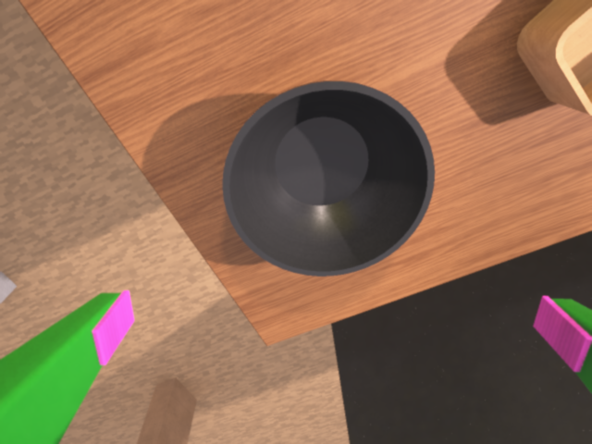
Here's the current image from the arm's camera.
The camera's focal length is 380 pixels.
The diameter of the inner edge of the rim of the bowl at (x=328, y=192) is 14 centimetres.
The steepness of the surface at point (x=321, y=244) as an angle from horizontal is 61 degrees.
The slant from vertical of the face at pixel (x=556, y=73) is 0 degrees.
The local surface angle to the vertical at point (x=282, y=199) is 45 degrees.
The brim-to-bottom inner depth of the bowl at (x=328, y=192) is 6 centimetres.
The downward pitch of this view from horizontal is 60 degrees.
